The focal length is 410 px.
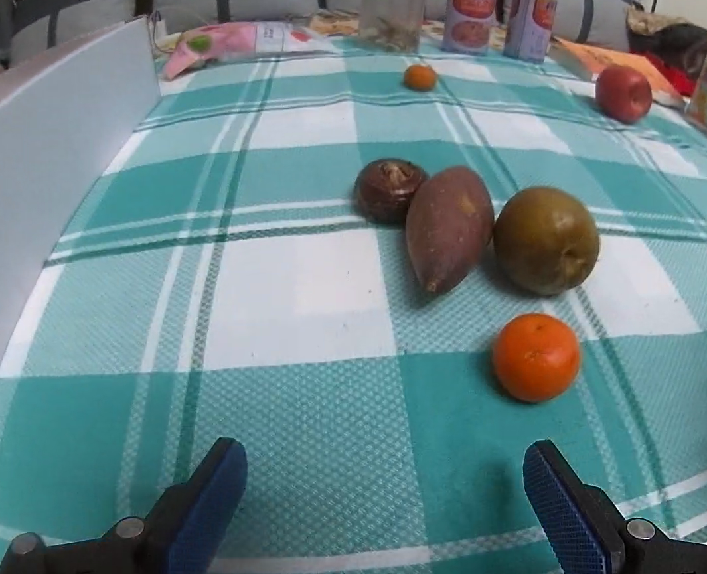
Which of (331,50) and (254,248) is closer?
(254,248)

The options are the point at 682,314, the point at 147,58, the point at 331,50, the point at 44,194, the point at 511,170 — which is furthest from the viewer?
the point at 331,50

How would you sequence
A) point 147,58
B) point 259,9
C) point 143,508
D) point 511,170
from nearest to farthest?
1. point 143,508
2. point 511,170
3. point 147,58
4. point 259,9

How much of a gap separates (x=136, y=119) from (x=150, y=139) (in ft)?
0.16

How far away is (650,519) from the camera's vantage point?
0.10 meters

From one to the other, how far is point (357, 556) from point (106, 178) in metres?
0.30

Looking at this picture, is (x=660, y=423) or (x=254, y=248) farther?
(x=254, y=248)

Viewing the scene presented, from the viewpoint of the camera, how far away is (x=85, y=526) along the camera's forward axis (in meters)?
0.10

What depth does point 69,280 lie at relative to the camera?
7.45 inches

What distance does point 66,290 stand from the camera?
18.4 cm

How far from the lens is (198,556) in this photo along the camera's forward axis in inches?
2.87

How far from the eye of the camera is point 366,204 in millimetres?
208

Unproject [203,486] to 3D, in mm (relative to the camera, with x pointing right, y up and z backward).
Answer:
(-37, -47, -86)

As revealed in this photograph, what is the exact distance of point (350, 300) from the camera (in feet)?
0.57

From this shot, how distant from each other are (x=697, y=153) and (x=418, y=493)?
50.1cm

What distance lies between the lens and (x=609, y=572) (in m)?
0.05

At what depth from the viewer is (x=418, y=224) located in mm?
171

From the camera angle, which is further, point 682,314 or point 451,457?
point 682,314

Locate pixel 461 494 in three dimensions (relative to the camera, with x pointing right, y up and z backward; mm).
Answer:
(34, -66, -116)

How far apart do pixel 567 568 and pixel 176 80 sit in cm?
54.9

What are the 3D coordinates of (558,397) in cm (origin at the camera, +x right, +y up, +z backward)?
(7.8, -4.1, -13.9)

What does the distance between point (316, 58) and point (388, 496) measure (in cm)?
48.7

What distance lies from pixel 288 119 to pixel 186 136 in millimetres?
84
